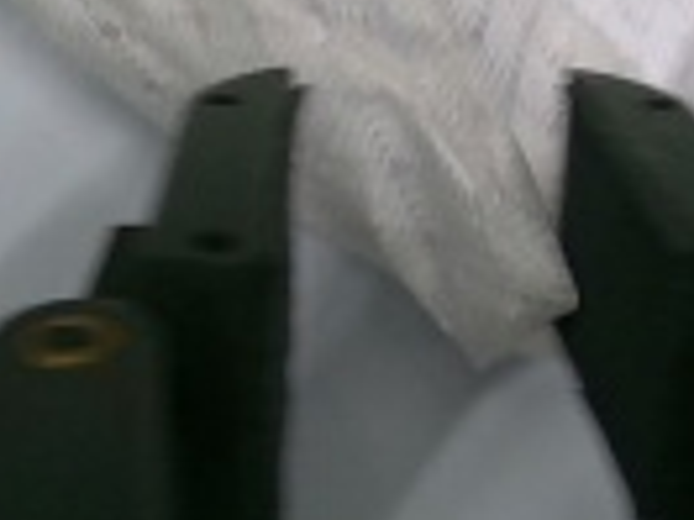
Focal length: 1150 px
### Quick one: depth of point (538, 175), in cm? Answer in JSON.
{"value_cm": 10.4}

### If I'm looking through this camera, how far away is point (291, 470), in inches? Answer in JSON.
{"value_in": 4.7}

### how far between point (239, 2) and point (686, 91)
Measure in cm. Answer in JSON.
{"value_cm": 4.7}

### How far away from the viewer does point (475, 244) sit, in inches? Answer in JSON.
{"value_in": 4.0}

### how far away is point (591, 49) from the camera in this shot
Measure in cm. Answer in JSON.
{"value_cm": 10.9}

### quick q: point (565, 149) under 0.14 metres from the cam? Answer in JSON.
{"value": true}

